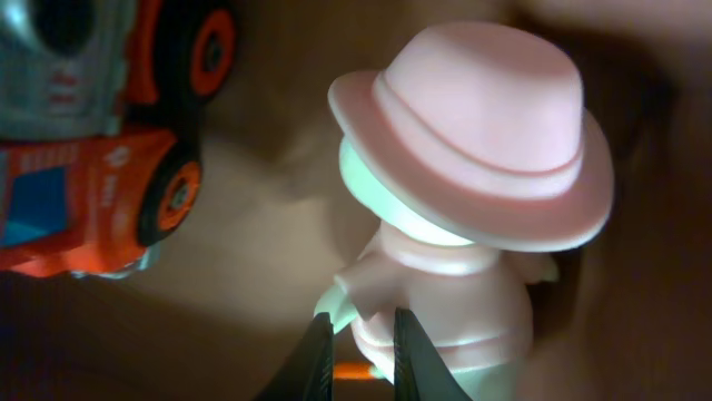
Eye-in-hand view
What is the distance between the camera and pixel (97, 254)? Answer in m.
Its depth is about 0.089 metres.

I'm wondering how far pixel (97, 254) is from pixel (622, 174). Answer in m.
Straight line: 0.145 metres.

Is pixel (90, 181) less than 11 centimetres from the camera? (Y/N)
Y

